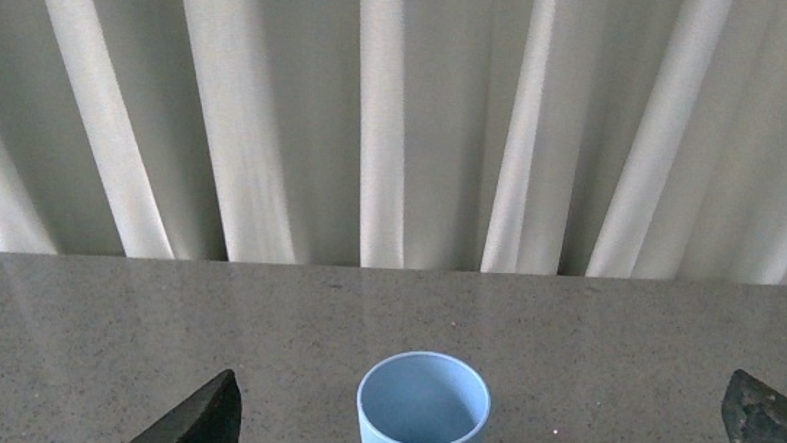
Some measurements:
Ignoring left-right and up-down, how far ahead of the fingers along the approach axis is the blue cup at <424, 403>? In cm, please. 21.2 cm.
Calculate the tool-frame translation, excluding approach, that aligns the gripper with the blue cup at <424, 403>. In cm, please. 0.7 cm to the left; 20.0 cm down.
